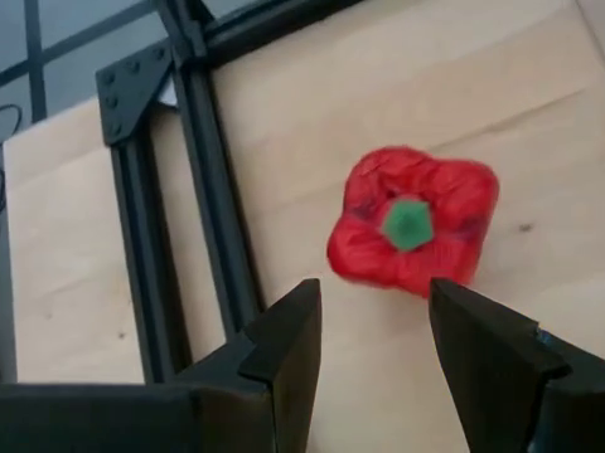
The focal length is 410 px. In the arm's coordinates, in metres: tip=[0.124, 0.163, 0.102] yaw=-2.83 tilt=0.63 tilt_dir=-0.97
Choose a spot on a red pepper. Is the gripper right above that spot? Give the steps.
Red pepper: pixel (420, 200)
Spot straight below the gripper: (399, 317)
Error right in the image ≈ 0.015 m
Error up in the image ≈ 0.043 m
Image right, in the arm's axes = (cos(yaw), sin(yaw)) = (cos(-2.83), sin(-2.83)) = (-0.952, -0.307)
Image up, in the arm's axes = (-sin(yaw), cos(yaw)) = (0.307, -0.952)
Move = error right × image right + error up × image up = 0.015 × (-0.952, -0.307) + 0.043 × (0.307, -0.952) = (-0.001, -0.046) m
Goal = tip + move = (0.124, 0.163) + (-0.001, -0.046) = (0.123, 0.117) m
Length of the move = √((-0.001)² + (-0.046)²) = 0.046 m
Lined up (within 0.02 m)? 0.046 ≥ 0.02, so no
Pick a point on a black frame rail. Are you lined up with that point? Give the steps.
Black frame rail: pixel (209, 42)
Spot straight below the gripper: (399, 317)
Error right in the image ≈ -0.117 m
Error up in the image ≈ 0.182 m
Image right, in the arm's axes = (cos(yaw), sin(yaw)) = (cos(-2.83), sin(-2.83)) = (-0.952, -0.307)
Image up, in the arm's axes = (-sin(yaw), cos(yaw)) = (0.307, -0.952)
Move = error right × image right + error up × image up = -0.117 × (-0.952, -0.307) + 0.182 × (0.307, -0.952) = (0.167, -0.137) m
Goal = tip + move = (0.124, 0.163) + (0.167, -0.137) = (0.291, 0.026) m
Length of the move = √(0.167² + (-0.137)²) = 0.216 m
Lined up (within 0.02 m)? 0.216 ≥ 0.02, so no
